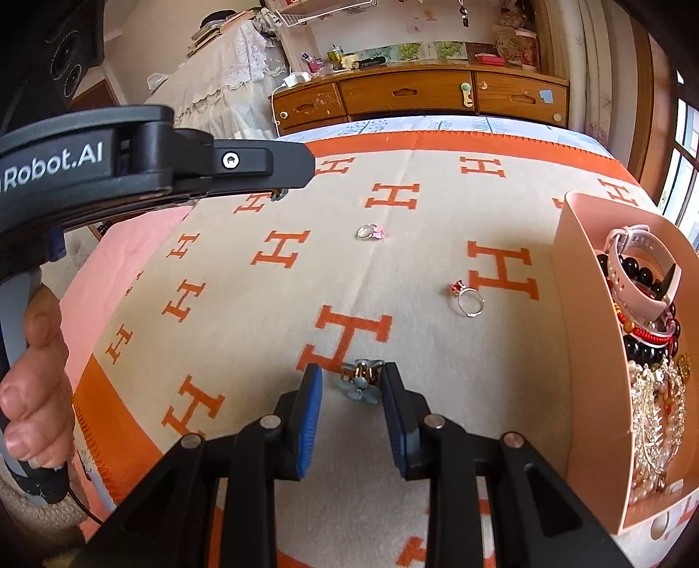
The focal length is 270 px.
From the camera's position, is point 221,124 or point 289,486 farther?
point 221,124

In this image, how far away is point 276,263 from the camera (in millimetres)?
207

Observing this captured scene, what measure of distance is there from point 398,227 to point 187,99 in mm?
1645

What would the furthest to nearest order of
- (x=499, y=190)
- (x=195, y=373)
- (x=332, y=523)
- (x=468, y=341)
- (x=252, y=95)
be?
(x=252, y=95) > (x=499, y=190) > (x=195, y=373) > (x=468, y=341) > (x=332, y=523)

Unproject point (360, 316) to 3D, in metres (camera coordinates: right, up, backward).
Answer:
(0.006, -0.009, -0.155)

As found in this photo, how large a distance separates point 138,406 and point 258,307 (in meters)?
0.139

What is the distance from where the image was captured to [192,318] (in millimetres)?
197

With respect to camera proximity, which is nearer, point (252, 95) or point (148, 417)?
point (148, 417)

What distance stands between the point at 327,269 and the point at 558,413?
0.553ft

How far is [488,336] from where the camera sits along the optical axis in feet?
0.413

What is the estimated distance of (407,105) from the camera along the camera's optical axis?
29.43 inches

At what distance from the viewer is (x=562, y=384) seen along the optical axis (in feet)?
0.320

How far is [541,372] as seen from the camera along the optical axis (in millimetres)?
105

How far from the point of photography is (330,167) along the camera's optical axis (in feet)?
0.976

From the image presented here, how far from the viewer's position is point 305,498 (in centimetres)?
10.0

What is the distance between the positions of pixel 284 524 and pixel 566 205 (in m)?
0.226

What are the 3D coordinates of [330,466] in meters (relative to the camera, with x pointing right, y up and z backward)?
(-0.009, -0.077, -0.108)
